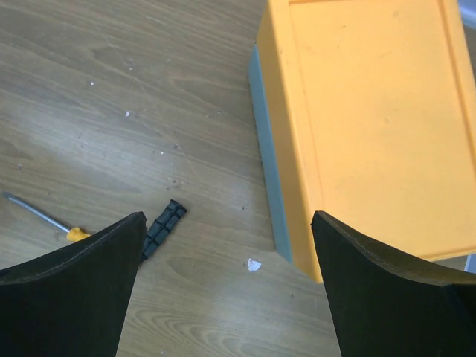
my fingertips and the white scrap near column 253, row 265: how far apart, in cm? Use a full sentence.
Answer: The white scrap near column 253, row 265 sits 22.6 cm from the gripper's fingertips.
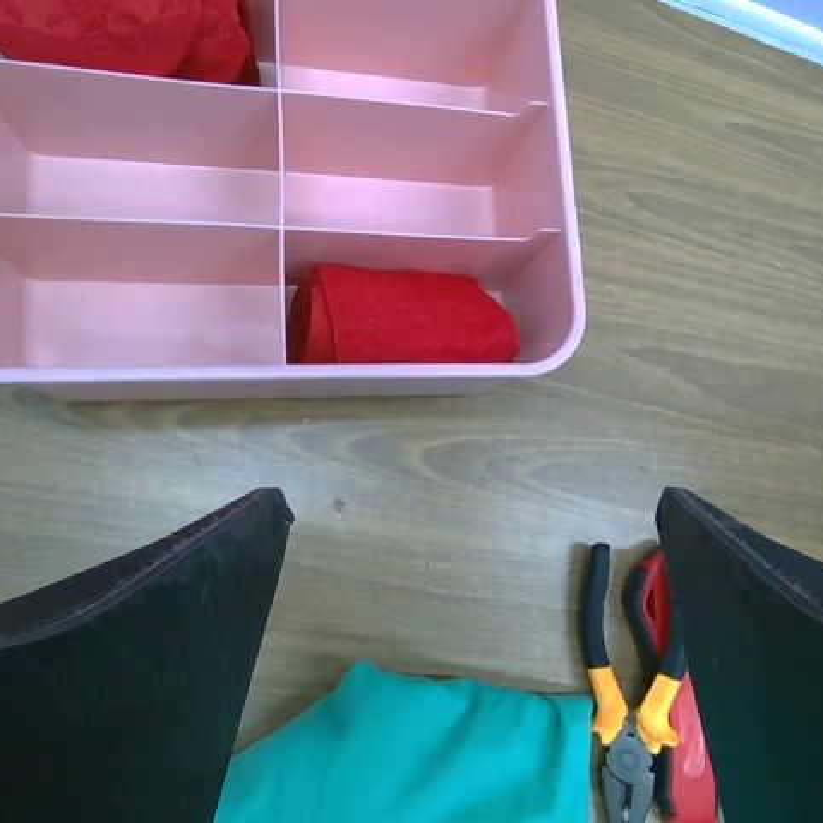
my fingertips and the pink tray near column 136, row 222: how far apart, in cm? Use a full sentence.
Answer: The pink tray sits 18.7 cm from the gripper's fingertips.
